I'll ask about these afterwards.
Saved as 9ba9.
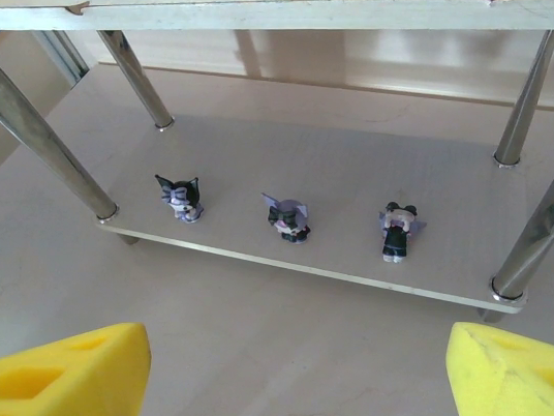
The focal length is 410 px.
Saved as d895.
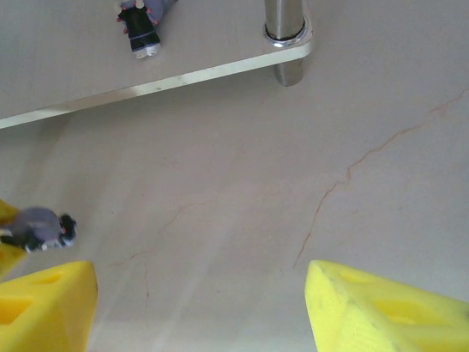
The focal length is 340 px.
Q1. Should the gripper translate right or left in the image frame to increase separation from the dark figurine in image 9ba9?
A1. right

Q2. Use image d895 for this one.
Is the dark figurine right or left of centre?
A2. left

